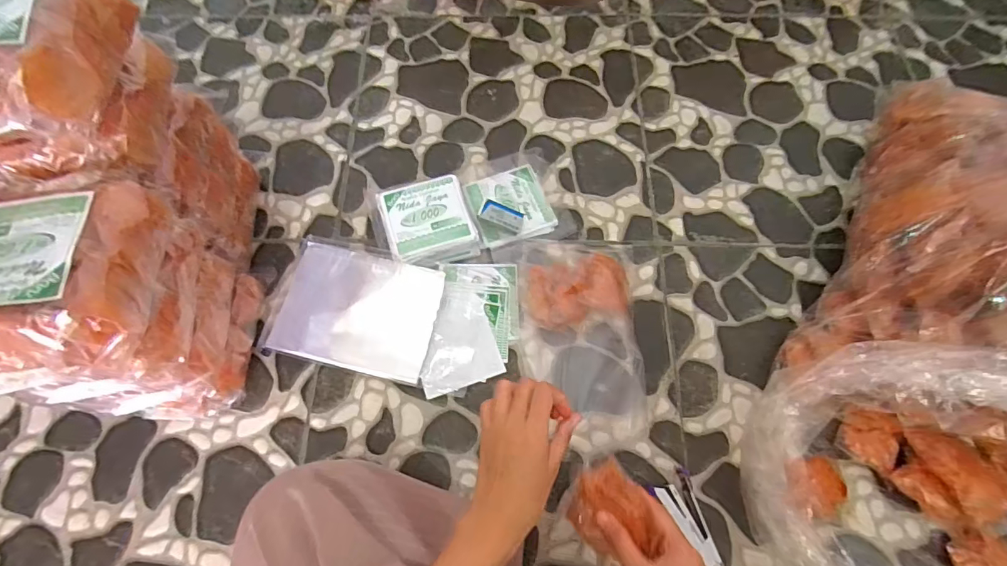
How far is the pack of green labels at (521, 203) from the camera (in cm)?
60.3
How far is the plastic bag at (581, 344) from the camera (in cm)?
52.4
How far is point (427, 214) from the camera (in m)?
0.565
